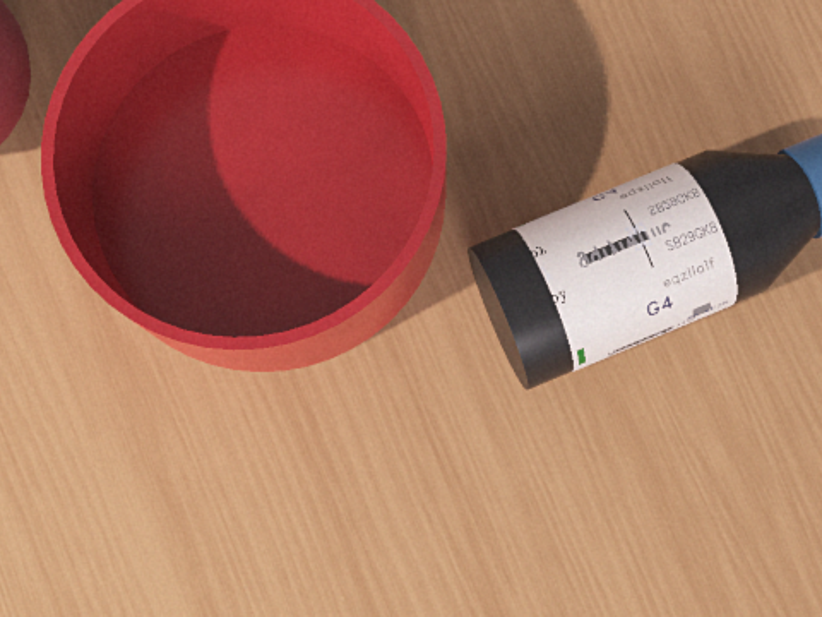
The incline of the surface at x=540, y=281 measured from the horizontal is 5°.
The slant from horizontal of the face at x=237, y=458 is 0°.
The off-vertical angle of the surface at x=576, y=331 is 50°.
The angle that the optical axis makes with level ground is 80°.
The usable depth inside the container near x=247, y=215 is 43 millimeters.
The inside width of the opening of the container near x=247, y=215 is 112 millimeters.
